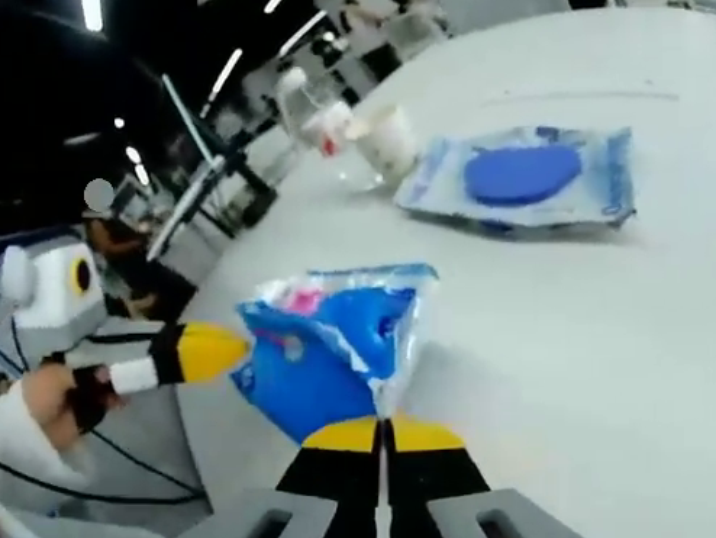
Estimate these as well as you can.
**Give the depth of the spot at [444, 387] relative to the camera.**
about 16.4 centimetres

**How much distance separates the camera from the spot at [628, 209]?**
about 12.3 centimetres

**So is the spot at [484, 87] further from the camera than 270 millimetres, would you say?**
yep

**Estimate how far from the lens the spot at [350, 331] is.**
about 13.6 centimetres

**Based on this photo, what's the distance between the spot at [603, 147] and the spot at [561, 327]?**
about 14.7 centimetres

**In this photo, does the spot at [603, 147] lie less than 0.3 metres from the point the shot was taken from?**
yep

